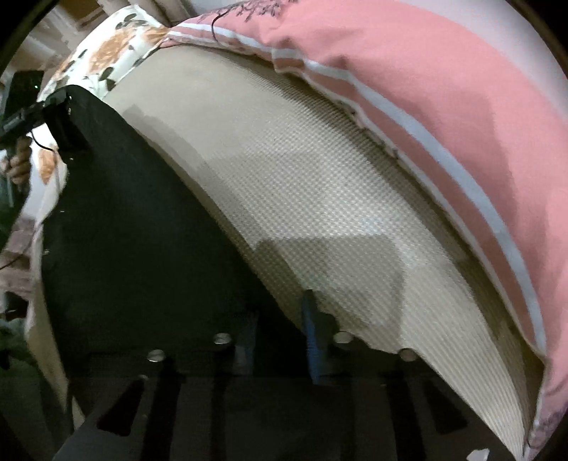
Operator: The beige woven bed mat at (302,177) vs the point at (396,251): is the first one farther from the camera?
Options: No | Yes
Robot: Yes
